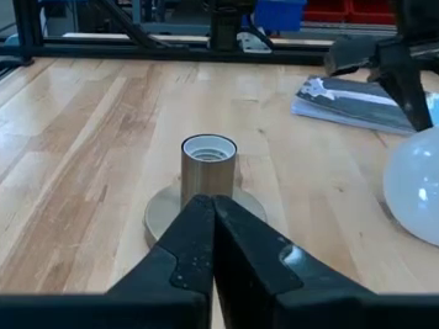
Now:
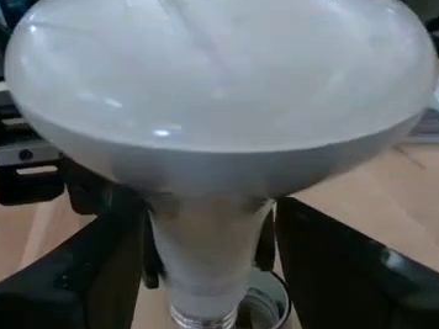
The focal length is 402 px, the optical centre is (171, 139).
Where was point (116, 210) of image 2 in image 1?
on the gripper
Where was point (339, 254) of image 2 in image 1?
on the gripper
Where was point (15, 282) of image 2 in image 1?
on the gripper
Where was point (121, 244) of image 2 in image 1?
on the gripper
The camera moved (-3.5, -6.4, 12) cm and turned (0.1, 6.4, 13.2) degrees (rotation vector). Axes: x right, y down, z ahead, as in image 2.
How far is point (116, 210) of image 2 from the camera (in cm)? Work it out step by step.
Match in image 1: it moves with the camera, so can't triangulate
Depth by eye ~ 9.2 cm
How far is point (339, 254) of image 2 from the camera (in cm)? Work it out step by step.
Match in image 1: it moves with the camera, so can't triangulate
Depth by eye ~ 7.2 cm
